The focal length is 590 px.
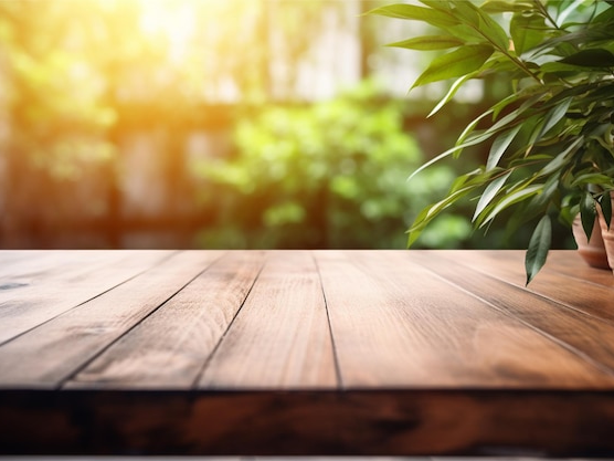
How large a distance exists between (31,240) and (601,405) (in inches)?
159

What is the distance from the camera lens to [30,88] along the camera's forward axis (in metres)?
3.73

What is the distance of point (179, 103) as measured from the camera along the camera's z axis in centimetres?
397

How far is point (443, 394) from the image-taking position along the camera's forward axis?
0.40 m

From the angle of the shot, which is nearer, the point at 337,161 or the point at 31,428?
the point at 31,428

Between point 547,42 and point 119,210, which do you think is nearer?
point 547,42

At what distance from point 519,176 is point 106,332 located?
3.30 metres

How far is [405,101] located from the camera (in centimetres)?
391

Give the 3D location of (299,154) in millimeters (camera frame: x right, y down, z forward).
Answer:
(-42, -453, 3515)

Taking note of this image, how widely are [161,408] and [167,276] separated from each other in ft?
1.71

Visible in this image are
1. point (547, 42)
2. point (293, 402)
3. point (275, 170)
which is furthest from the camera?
point (275, 170)

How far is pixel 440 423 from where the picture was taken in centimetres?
40

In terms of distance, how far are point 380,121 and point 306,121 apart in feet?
1.47

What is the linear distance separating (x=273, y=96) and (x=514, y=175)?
5.38 feet

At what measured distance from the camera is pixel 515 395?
0.40 meters

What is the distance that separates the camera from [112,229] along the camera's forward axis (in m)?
3.98

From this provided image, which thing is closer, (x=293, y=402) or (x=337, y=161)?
(x=293, y=402)

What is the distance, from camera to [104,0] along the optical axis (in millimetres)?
3849

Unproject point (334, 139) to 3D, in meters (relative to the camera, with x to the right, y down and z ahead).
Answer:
(0.16, -0.54, 3.52)

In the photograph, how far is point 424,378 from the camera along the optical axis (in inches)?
16.5

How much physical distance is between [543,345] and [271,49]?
3818 millimetres

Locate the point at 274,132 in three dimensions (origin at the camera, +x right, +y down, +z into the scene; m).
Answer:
(-0.20, -0.62, 3.71)

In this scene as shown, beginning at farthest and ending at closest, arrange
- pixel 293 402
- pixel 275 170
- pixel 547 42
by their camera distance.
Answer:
pixel 275 170, pixel 547 42, pixel 293 402
